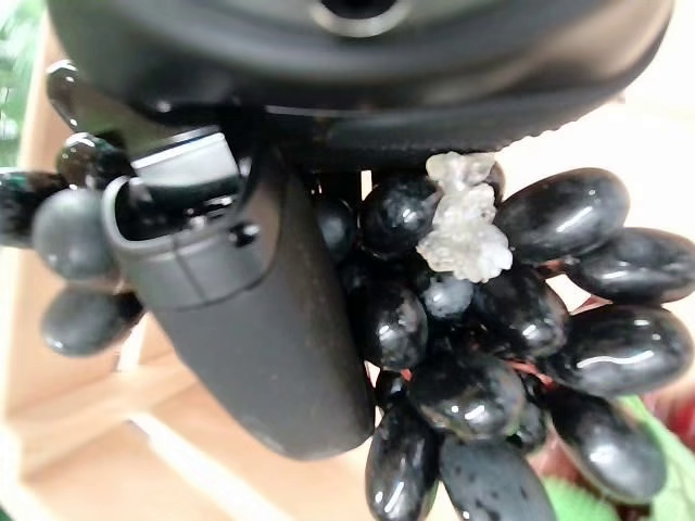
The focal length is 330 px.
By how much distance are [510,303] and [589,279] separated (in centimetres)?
2.0

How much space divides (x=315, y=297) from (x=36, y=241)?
0.190 ft

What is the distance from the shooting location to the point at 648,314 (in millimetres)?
74

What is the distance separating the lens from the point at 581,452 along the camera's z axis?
8.5 cm

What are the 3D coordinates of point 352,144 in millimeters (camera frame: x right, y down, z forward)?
(1, -24, 62)

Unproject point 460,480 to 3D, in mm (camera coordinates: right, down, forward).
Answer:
(27, 49, 77)

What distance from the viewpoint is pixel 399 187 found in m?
0.073

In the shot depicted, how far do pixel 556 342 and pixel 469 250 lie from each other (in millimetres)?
29

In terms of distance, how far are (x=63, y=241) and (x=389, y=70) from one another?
6.8 centimetres

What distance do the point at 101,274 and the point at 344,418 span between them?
6.2 cm

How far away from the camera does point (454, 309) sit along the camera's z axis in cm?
8.0

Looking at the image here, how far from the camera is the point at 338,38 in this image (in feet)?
0.132

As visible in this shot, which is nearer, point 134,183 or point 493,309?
point 134,183

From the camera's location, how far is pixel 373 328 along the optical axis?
0.076m

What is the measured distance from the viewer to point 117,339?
8.7 cm

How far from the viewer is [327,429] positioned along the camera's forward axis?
79 mm

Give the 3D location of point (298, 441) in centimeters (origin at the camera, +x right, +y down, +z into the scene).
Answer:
(-1.2, 4.1, 7.9)

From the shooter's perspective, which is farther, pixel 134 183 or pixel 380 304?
pixel 380 304

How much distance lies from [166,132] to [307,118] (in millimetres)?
22

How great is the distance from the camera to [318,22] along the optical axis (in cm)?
3.9
